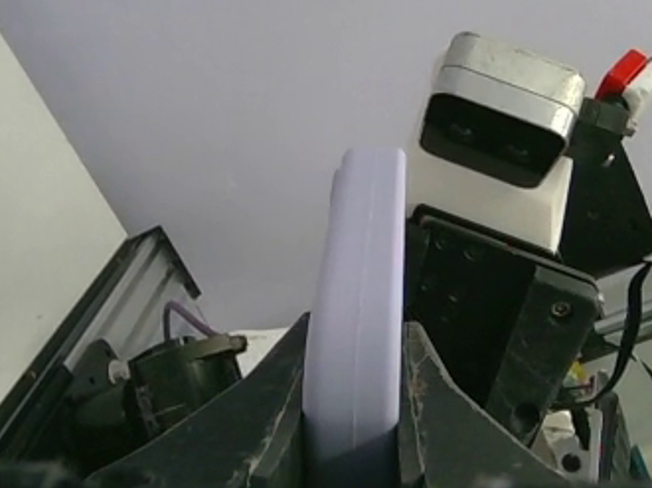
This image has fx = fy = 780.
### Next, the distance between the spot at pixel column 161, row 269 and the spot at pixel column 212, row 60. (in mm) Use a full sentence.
Taking depth into account, the spot at pixel column 161, row 269 and the spot at pixel column 212, row 60 are 230 millimeters apart.

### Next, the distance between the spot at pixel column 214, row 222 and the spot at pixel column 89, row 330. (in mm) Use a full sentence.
Taking depth into account, the spot at pixel column 214, row 222 and the spot at pixel column 89, row 330 are 233 millimeters apart.

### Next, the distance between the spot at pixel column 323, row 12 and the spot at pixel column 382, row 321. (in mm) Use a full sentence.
Taking depth into account, the spot at pixel column 323, row 12 and the spot at pixel column 382, row 321 are 719 millimeters apart.

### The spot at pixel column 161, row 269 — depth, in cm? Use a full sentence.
The distance between the lens and the spot at pixel column 161, row 269 is 85.5 centimeters.

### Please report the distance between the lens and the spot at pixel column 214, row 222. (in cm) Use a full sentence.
The camera is separated from the spot at pixel column 214, row 222 by 88.5 centimeters.

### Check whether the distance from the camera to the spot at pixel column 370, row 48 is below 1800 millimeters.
Yes

